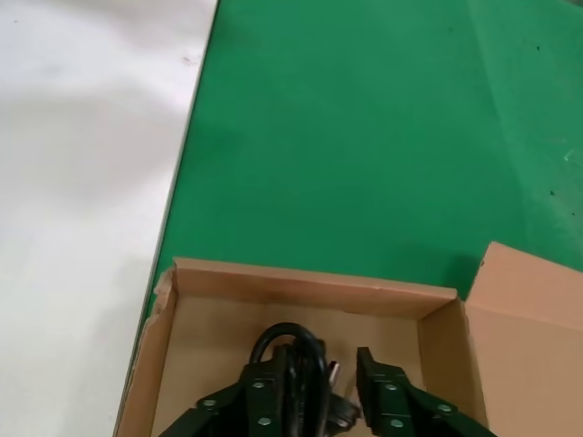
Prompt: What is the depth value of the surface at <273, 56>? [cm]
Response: 36.3 centimeters

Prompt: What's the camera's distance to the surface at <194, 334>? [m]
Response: 0.245 meters

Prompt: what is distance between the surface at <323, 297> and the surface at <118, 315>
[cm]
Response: 12.7 centimeters

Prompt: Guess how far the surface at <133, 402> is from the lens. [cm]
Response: 19.5 centimeters

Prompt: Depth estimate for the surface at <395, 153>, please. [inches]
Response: 13.6 inches

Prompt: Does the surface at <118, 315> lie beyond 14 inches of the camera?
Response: no

